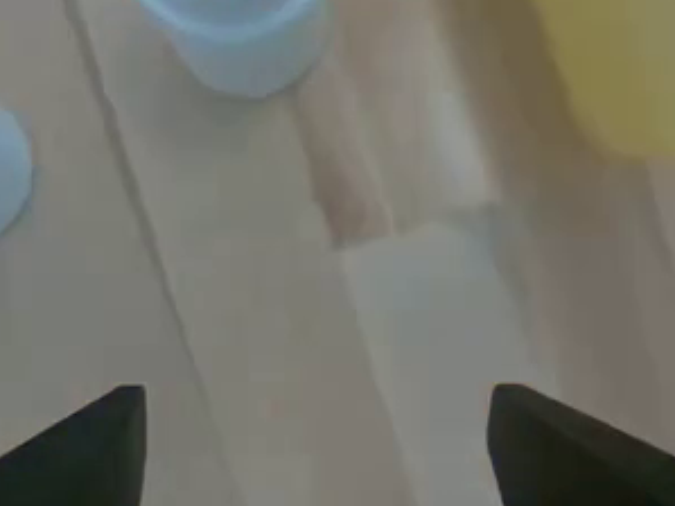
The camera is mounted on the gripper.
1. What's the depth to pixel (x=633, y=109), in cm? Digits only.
19.3
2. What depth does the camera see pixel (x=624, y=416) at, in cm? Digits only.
19.3
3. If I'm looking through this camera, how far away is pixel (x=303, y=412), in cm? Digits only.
18.9
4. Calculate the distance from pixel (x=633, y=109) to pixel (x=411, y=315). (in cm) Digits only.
7.5
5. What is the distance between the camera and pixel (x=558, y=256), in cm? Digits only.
19.3
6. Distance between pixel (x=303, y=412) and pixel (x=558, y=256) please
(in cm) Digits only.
7.6
